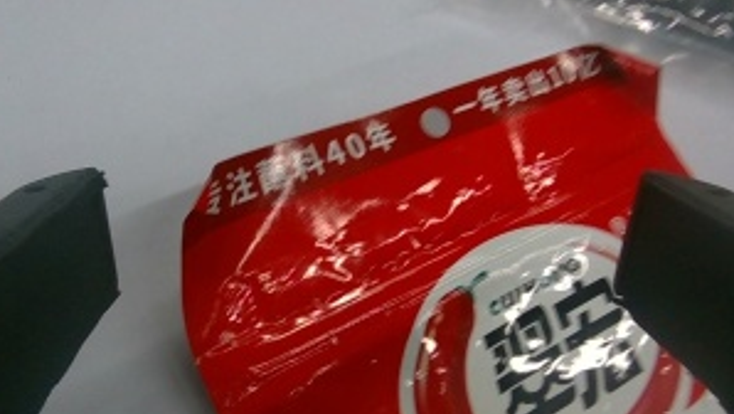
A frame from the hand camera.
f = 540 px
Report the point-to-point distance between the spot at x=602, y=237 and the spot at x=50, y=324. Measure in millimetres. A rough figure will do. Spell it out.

One hundred thirty-six millimetres

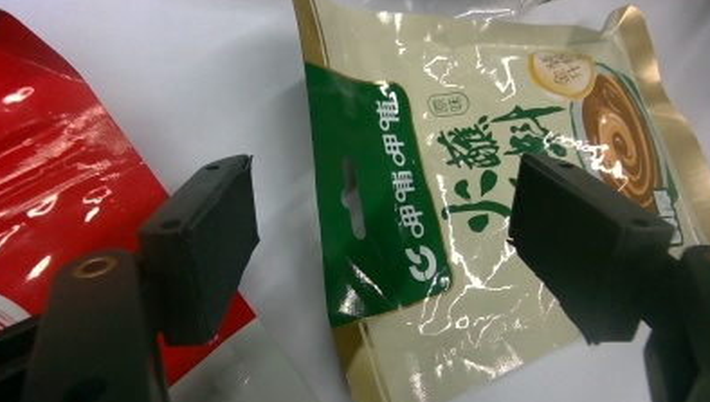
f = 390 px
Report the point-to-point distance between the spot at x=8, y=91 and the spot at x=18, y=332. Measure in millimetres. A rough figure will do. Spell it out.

Fifty-four millimetres

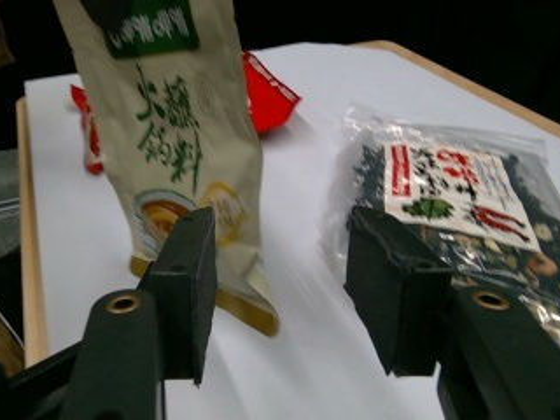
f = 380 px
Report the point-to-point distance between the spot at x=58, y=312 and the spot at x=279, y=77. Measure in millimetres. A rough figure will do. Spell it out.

Three hundred eighty-one millimetres

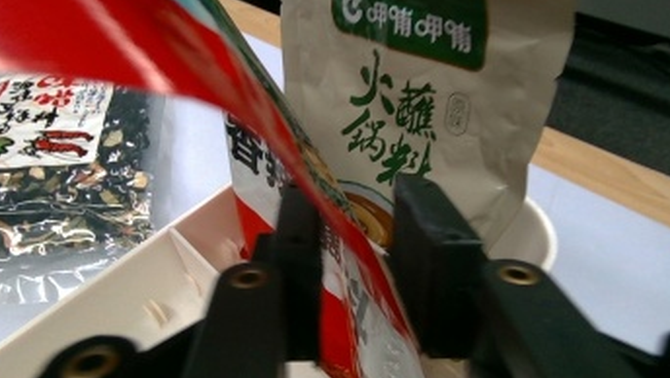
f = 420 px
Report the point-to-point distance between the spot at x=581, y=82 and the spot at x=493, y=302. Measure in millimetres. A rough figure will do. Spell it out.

One thousand seven hundred thirty-eight millimetres

